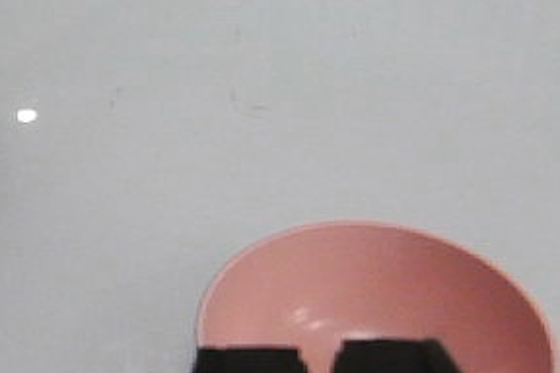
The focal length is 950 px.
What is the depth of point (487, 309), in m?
0.387
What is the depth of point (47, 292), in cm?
44.1
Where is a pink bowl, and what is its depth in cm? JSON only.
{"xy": [314, 286], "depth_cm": 40.8}
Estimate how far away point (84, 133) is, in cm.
55.8
